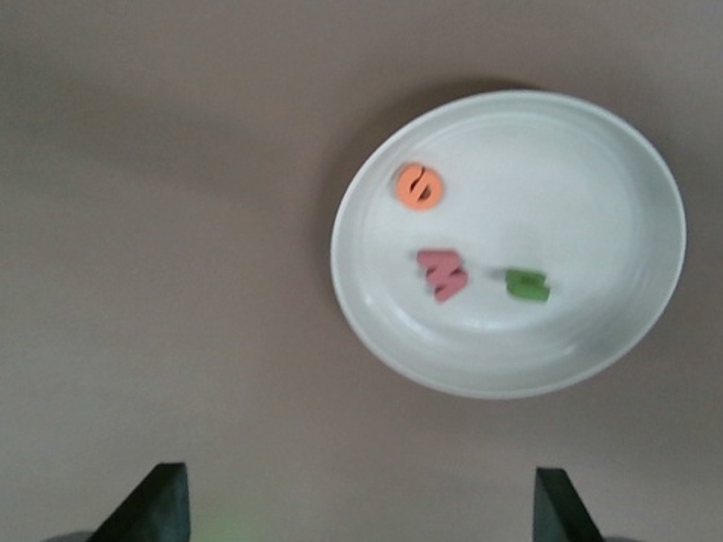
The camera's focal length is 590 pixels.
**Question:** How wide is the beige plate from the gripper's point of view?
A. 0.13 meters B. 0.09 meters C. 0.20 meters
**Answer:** C.

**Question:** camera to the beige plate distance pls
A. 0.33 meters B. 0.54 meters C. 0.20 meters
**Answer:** A.

